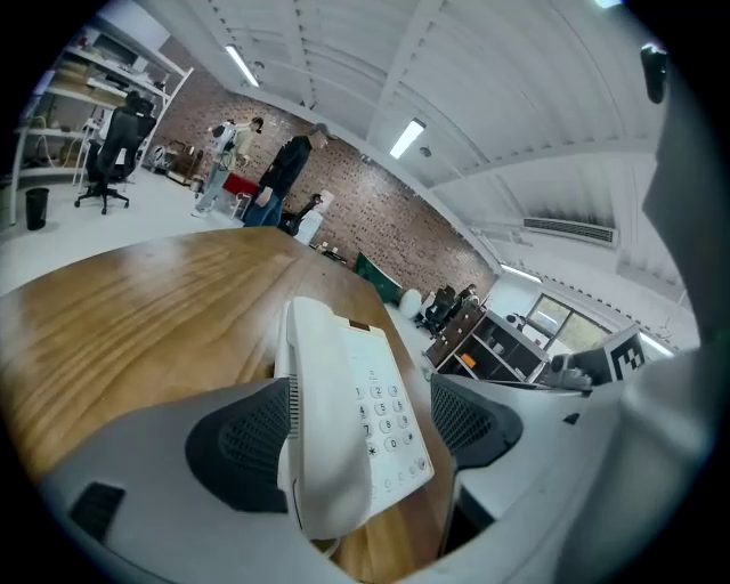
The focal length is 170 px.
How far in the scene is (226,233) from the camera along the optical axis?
1.333ft

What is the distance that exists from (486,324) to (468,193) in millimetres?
2585

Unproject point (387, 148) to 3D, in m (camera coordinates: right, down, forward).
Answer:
(0.458, -2.909, 2.925)

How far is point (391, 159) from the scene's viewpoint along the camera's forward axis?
3.092 meters

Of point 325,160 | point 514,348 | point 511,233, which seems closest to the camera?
point 514,348

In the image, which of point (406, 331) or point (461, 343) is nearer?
point (461, 343)

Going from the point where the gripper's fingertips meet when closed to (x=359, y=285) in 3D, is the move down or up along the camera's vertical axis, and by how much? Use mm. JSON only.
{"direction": "up", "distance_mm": 75}

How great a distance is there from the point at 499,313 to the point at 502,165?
3.897 meters

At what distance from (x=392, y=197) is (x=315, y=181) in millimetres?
1659

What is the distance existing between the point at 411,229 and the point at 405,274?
1.055 m

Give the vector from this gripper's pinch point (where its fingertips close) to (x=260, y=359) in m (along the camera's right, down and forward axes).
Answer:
(-0.135, 0.031, 0.072)

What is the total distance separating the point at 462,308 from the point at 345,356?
2.039 metres

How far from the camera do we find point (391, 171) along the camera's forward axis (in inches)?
125.64

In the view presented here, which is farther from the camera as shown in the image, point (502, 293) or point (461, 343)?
point (502, 293)

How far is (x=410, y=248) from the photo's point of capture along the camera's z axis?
3853 mm

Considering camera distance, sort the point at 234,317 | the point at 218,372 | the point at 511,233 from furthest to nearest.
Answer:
the point at 511,233 > the point at 234,317 > the point at 218,372

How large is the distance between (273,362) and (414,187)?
4119 mm

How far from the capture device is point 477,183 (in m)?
2.318

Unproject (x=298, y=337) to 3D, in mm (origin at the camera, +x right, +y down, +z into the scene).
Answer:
(-55, 39, 135)

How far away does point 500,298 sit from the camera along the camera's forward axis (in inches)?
164.19

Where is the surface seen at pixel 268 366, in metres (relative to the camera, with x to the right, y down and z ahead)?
(-0.116, 0.092, 0.182)

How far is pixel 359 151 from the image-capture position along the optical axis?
116.99 inches

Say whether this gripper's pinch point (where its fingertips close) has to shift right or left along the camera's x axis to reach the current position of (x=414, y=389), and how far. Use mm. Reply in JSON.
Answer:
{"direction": "right", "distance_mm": 94}

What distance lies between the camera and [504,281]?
4226 mm

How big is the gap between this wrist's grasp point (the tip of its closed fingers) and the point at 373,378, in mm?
89

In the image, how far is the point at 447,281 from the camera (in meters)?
4.292
